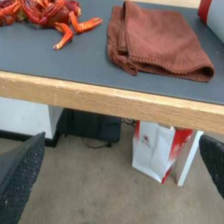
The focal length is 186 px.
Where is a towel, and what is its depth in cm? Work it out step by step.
Position in the image: (154, 42)
Opposite edges: (107, 35), (200, 44)
Size in the image = sqrt((200 - 107)^2 + (44 - 35)^2) = 93 px
Physical size: about 14.4 cm
Depth = focal length * physical size / size in the image = 186 * 14.4 / 93 = 28.8 cm
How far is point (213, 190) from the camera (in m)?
1.05
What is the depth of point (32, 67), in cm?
23.1
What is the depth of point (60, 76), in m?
0.22
